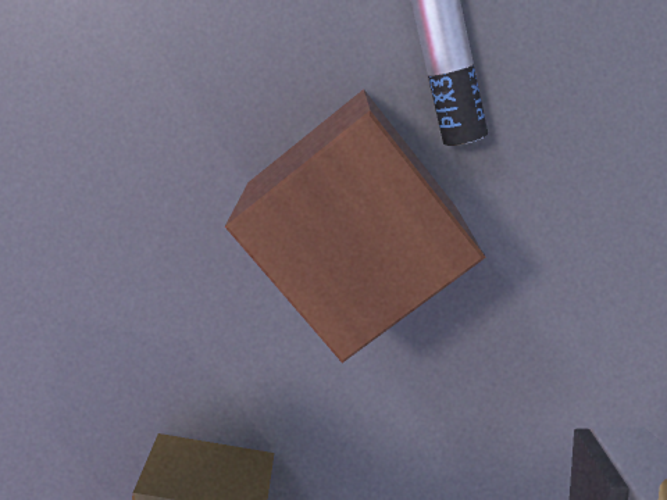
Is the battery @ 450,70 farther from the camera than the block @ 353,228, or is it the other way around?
the battery
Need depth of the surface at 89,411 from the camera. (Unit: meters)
0.221 meters
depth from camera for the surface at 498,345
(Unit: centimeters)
21.5 centimeters
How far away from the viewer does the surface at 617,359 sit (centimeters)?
21.5 centimeters
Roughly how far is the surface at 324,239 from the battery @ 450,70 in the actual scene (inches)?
2.1 inches
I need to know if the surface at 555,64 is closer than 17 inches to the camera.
yes
